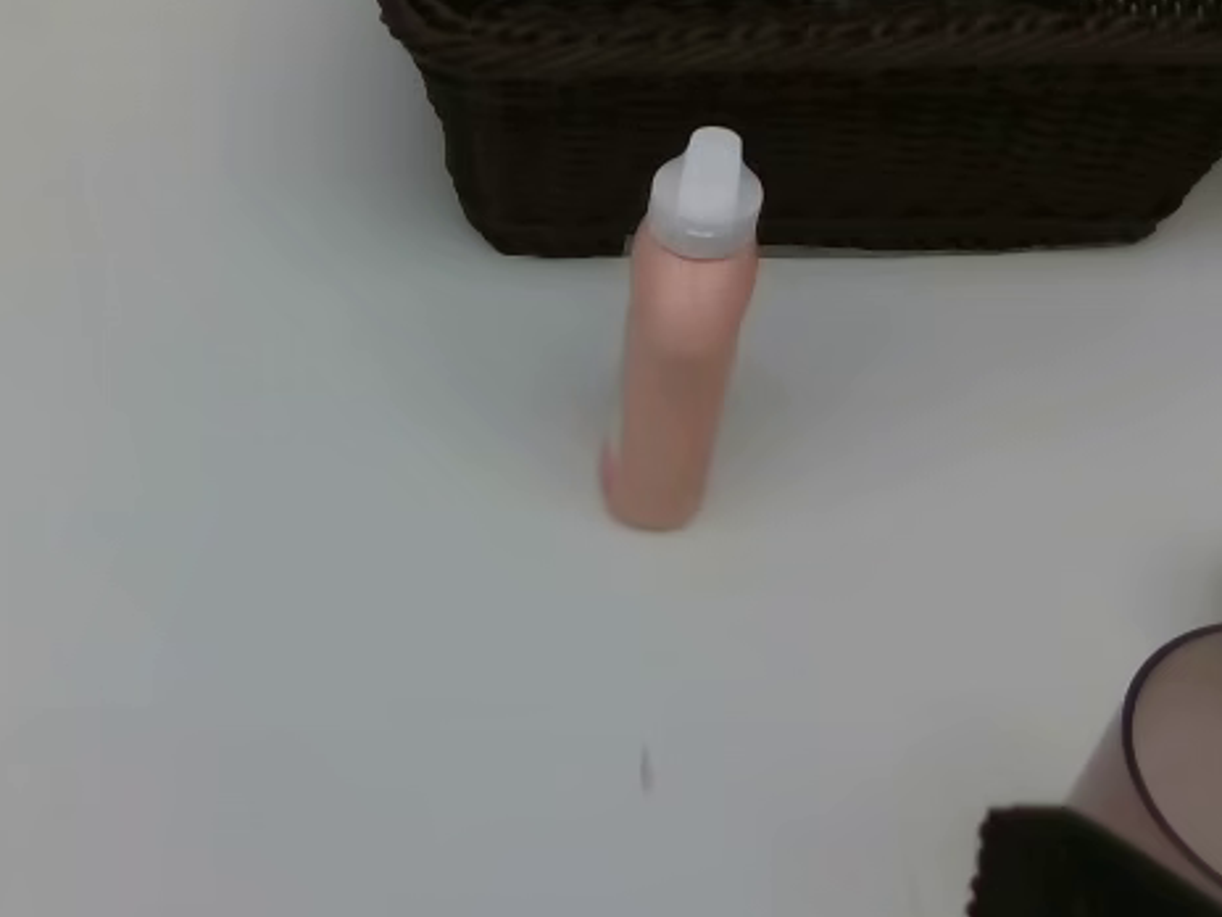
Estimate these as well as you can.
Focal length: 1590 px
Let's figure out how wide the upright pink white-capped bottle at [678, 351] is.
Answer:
~2.9 centimetres
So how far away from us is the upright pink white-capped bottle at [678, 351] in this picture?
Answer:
~41.1 centimetres
